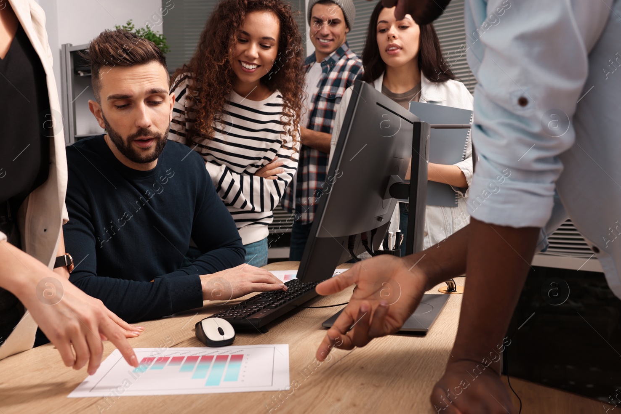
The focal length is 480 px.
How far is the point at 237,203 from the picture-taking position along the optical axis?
1665 mm

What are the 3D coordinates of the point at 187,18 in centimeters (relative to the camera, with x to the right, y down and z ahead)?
(-98, -151, 379)

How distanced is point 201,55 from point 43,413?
56.6 inches

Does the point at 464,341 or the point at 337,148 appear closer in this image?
the point at 464,341

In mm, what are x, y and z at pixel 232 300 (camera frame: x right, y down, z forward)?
(-192, 231, 1168)

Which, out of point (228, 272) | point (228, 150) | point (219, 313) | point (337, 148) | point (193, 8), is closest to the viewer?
point (337, 148)

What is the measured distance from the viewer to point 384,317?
696mm

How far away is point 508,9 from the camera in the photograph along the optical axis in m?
0.51

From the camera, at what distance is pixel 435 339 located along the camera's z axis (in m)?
0.83

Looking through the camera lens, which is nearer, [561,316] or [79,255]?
[79,255]

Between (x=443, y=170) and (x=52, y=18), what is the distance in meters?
2.78

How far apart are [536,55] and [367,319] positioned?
41 centimetres

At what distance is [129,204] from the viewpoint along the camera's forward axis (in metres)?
1.29

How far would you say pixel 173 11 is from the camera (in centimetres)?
381

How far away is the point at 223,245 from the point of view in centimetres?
148

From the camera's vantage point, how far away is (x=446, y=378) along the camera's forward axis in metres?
0.57

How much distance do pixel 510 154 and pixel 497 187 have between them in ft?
0.13

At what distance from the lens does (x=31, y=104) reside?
3.05 feet

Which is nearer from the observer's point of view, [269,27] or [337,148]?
[337,148]

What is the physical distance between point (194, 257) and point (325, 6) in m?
1.53

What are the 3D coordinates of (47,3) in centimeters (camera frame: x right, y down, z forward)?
(-169, -131, 303)

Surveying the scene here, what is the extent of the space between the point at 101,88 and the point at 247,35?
1.84 ft

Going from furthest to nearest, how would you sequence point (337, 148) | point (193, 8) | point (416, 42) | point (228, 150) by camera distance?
point (193, 8) → point (416, 42) → point (228, 150) → point (337, 148)
